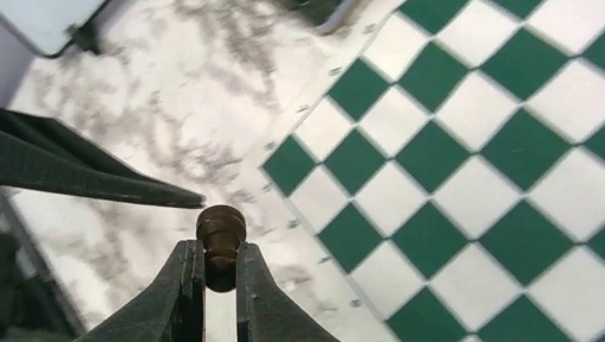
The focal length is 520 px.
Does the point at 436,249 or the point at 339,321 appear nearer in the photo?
the point at 436,249

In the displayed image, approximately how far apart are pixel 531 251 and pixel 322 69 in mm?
190

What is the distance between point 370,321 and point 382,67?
0.171 meters

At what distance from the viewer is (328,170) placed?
1.218 ft

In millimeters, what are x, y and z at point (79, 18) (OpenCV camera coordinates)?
(-240, -164, 533)

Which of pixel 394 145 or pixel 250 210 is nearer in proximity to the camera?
pixel 394 145

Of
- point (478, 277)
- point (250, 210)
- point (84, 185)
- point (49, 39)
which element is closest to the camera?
point (84, 185)

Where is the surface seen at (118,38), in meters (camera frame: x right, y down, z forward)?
(-0.199, -0.143, 0.543)

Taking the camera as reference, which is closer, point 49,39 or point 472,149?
point 472,149

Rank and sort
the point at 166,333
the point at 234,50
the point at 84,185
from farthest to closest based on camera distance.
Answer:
the point at 234,50
the point at 84,185
the point at 166,333

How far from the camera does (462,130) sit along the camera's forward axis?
32.9 centimetres

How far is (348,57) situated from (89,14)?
0.311 metres

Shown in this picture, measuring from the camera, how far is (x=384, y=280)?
33.3cm

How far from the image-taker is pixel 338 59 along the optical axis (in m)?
0.388

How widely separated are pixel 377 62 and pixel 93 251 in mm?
323

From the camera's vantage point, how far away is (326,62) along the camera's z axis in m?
0.393

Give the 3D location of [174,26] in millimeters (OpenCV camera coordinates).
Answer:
(-125, -141, 496)

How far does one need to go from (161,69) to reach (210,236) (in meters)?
0.378

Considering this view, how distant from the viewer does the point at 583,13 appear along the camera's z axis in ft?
1.015

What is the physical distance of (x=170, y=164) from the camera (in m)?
0.458

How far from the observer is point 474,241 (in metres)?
0.311

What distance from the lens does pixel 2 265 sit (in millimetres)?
189

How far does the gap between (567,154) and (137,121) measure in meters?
0.366
